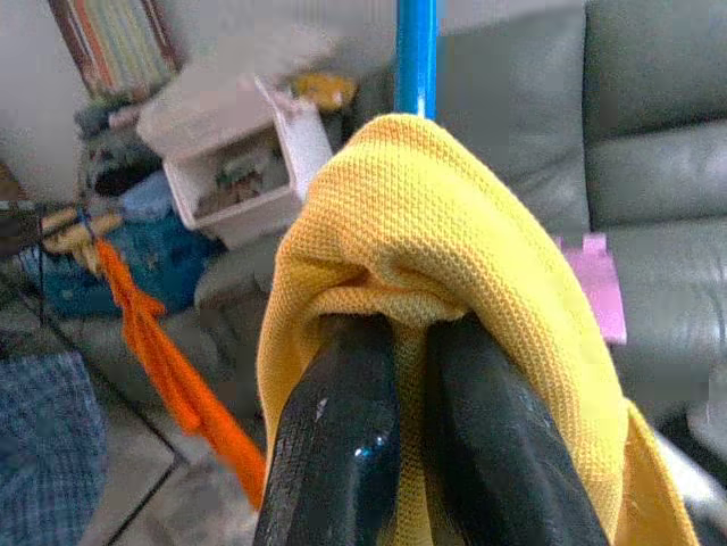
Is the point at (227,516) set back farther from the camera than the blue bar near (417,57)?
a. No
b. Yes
b
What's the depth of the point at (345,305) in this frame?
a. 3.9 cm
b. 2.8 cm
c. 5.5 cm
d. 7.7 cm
d
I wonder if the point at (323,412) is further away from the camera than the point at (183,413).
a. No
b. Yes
a
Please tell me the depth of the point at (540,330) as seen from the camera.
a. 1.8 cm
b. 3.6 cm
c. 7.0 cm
c
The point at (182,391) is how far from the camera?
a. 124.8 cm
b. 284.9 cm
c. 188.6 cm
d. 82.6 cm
d
